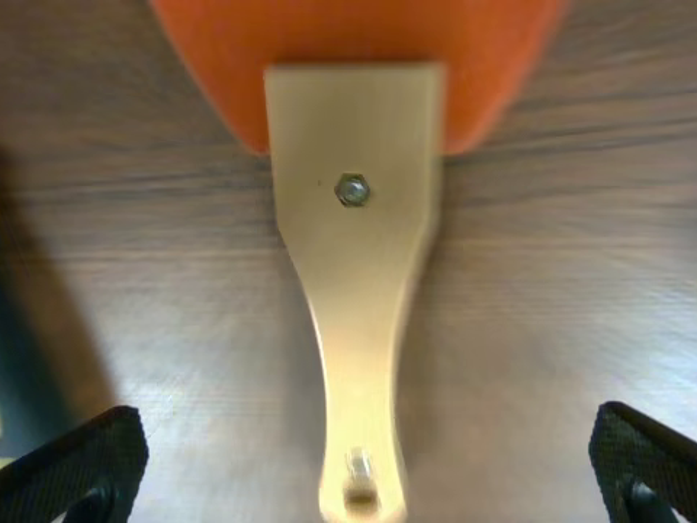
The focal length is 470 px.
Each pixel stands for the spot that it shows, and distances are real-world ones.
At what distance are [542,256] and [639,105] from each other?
1.57 inches

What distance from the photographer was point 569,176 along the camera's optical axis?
0.353 feet

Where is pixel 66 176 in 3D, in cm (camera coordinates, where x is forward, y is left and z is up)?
(12.5, 7.3, 2.2)

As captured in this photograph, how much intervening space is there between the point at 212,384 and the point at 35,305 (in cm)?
5.6

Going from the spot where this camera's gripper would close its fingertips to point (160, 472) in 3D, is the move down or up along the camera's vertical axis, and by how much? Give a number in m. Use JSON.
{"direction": "down", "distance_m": 0.037}

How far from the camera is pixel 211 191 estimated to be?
0.12 m

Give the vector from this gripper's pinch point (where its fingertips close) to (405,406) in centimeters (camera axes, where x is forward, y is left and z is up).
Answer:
(4.2, -1.3, -0.8)

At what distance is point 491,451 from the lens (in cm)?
13.9

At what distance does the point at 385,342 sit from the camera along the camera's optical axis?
0.11 meters

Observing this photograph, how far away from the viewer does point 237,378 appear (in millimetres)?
142

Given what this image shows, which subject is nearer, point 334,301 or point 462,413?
point 334,301

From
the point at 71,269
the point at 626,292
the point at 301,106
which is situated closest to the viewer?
the point at 301,106

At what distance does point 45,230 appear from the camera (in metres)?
0.13

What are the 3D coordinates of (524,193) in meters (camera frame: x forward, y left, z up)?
(0.110, -0.042, 0.016)

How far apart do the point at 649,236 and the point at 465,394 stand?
6.4 cm

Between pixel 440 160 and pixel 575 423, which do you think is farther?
pixel 575 423

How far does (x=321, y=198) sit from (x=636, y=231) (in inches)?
2.99

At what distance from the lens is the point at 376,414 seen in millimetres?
122

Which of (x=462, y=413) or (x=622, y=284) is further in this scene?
(x=462, y=413)

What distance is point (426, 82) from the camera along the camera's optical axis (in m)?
0.09

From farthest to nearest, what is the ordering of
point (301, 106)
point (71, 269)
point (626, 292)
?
point (71, 269), point (626, 292), point (301, 106)

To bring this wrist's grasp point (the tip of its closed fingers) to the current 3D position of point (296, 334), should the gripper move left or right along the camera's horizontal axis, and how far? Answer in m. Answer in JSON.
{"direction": "left", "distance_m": 0.018}

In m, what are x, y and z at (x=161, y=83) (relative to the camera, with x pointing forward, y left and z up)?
(0.113, 0.044, 0.042)

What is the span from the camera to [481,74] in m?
0.10

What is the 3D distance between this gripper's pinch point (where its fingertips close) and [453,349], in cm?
4.3

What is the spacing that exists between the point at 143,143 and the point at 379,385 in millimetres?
84

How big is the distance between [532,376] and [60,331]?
0.14 meters
